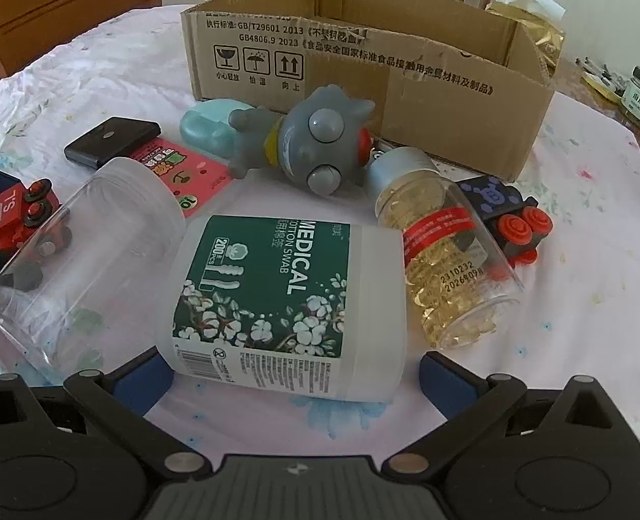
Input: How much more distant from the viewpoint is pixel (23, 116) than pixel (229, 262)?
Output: Roughly 12.8 cm
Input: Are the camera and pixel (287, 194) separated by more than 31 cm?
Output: No
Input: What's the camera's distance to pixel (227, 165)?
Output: Roughly 19.5 cm
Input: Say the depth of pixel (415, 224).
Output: Roughly 14.8 cm
